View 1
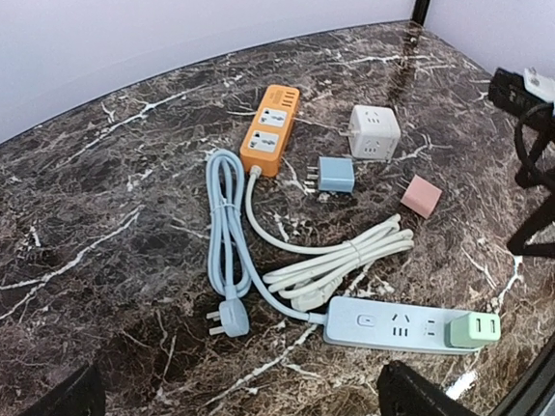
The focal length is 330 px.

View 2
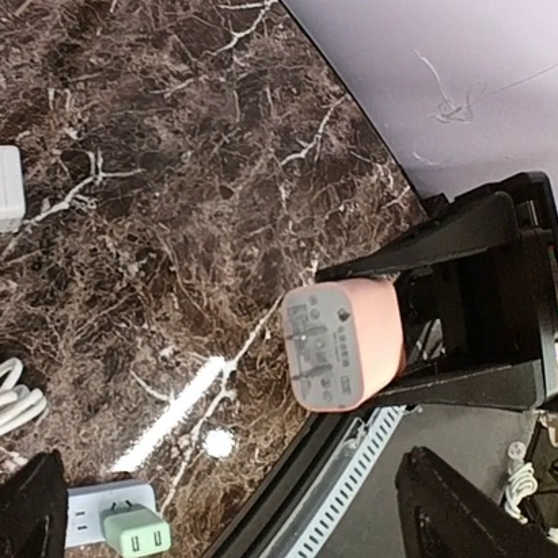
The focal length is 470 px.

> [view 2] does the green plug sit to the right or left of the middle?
Left
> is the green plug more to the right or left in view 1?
Right
